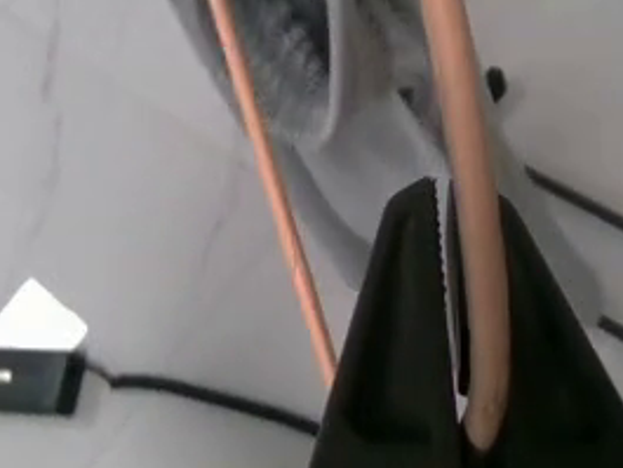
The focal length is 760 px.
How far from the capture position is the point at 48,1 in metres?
1.59

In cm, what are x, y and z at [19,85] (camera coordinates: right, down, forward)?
(-55.7, -28.5, 151.6)

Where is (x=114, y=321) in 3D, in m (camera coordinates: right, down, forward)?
(-0.314, 0.140, 1.259)

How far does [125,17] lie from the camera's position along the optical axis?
1.52m

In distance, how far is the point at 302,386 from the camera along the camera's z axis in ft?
3.71

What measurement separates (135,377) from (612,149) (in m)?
0.82

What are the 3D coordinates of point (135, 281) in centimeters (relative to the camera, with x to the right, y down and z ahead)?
(-28.5, 7.7, 127.8)

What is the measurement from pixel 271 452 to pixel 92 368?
0.33 m

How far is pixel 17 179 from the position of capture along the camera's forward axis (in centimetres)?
142.6

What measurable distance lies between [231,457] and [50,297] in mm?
427

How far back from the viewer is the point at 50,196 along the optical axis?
4.565 feet

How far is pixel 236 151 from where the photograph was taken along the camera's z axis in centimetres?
132.3

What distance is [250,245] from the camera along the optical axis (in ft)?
4.09

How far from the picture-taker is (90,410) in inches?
47.70

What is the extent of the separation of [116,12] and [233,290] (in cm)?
66.1

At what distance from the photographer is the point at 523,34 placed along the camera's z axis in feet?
4.14
